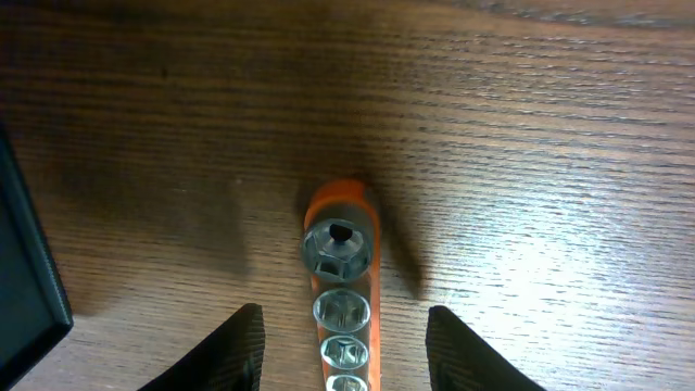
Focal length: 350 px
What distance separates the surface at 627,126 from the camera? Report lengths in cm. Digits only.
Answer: 7.9
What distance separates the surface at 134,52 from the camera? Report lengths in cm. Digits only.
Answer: 8.3
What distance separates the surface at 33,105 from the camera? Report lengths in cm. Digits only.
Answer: 9.1
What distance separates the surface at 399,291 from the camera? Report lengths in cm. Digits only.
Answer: 10.4
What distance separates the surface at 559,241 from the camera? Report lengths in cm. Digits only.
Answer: 9.3
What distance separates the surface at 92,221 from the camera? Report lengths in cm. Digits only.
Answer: 10.4
